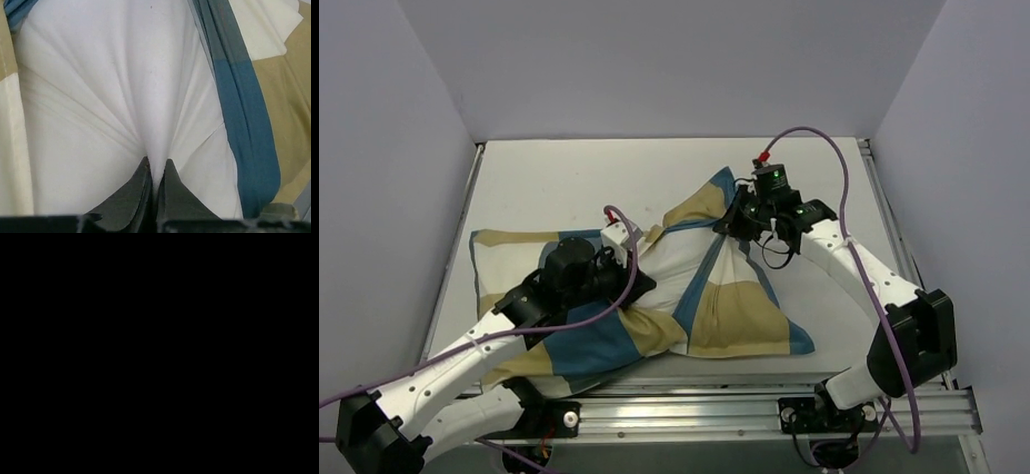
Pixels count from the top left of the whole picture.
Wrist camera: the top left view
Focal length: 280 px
the point at [60, 45] to the white pillow at pixel [109, 64] dist (mm): 41
measured distance the point at [308, 216] to the point at [176, 176] (mm): 345
more distant of the point at [27, 76] / the point at [308, 216]: point at [308, 216]
the white pillow at pixel [109, 64] camera distance (mm): 197
